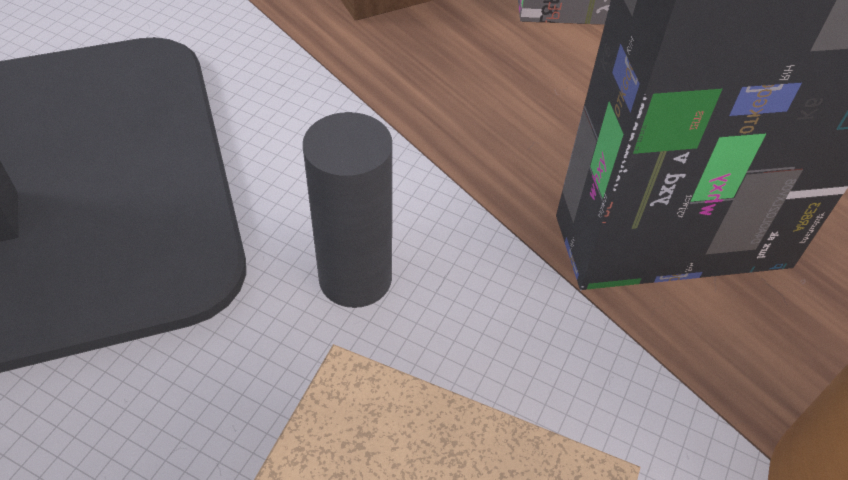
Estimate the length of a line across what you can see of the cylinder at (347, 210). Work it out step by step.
True span ≈ 2.8 cm
Opposite edges: (310, 210), (391, 210)
Span in the image = 391 - 310 = 81 px
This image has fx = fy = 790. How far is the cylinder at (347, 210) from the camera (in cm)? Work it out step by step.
Distance = focal length × true span / span in the image = 790 × 2.8 / 81 = 27.3 cm
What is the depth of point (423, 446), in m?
0.22
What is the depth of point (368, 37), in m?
0.41
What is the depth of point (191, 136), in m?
0.35
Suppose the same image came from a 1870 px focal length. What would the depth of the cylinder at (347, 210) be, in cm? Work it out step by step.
Distance = focal length × true span / span in the image = 1870 × 2.8 / 81 = 64.6 cm
